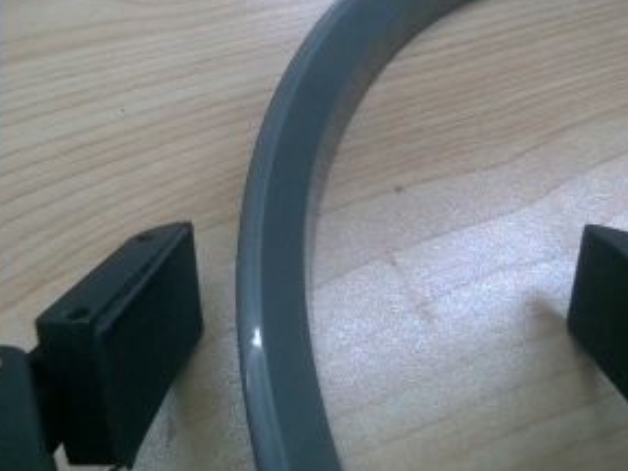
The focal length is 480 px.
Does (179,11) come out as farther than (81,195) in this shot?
Yes

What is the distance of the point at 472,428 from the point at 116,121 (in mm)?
118

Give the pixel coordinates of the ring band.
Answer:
[278, 240]

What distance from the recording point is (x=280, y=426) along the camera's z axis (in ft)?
0.239

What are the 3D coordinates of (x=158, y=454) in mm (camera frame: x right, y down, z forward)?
(-30, 43, 94)

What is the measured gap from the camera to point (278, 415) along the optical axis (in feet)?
0.241

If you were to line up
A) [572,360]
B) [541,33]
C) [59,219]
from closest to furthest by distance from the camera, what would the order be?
[572,360] → [59,219] → [541,33]

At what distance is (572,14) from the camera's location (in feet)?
0.478

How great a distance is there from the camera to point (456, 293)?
0.105m

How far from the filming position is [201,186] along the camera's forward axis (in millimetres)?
122

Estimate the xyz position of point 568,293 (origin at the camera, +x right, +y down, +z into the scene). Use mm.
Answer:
(58, 13, 104)

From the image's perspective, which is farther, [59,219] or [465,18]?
[465,18]

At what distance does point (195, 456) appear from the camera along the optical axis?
0.093 metres

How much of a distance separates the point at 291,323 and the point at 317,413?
0.050ft

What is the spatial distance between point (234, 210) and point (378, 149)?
41 mm

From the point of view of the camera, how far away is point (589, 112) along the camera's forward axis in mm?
127

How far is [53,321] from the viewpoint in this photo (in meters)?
0.063
